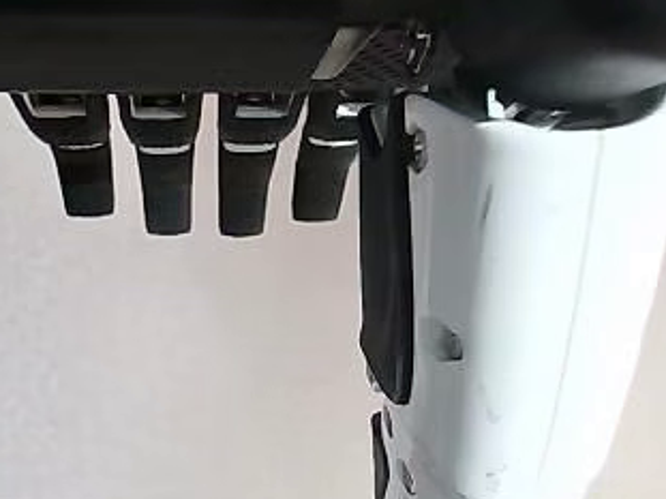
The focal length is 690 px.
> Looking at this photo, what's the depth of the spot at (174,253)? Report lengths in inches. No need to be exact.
32 inches from the camera.
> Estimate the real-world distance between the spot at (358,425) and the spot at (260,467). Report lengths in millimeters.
They're about 237 millimeters apart.
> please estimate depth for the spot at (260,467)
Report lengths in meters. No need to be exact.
Estimated at 0.86 meters.
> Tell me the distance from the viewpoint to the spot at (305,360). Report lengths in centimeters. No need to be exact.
About 98 centimeters.
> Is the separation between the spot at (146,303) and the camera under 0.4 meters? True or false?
false
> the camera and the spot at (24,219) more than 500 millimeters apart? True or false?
true
